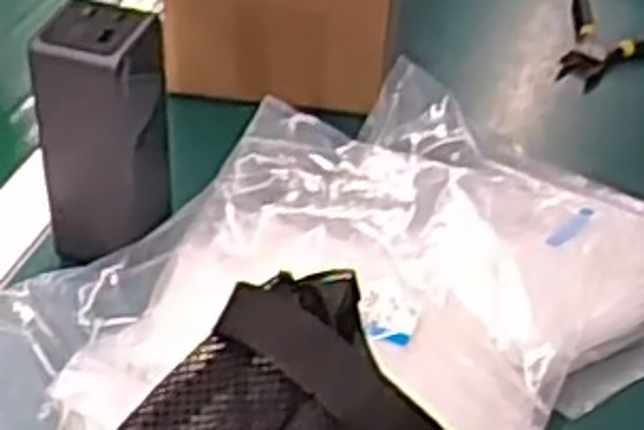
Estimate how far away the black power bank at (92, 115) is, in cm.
60.2
